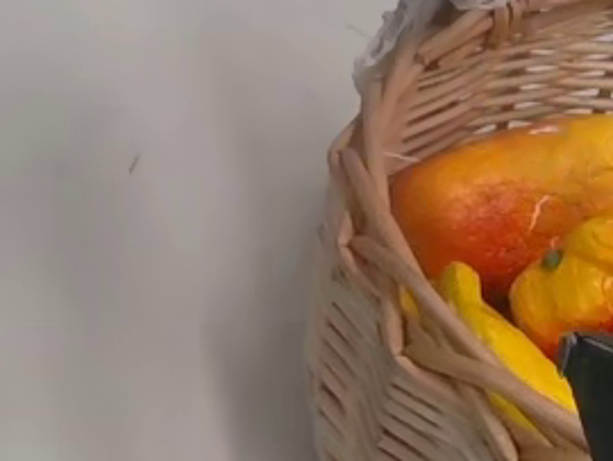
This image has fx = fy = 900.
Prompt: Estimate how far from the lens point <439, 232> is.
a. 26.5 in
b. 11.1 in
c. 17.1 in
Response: b

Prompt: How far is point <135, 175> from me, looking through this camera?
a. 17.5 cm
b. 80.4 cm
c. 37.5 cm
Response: c

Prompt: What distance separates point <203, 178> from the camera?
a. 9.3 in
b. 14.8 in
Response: b

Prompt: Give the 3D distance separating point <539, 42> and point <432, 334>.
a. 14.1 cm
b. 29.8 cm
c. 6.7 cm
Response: a

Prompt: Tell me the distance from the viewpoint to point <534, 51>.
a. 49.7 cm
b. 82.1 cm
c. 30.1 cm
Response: c

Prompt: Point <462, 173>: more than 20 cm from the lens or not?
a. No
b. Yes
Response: b

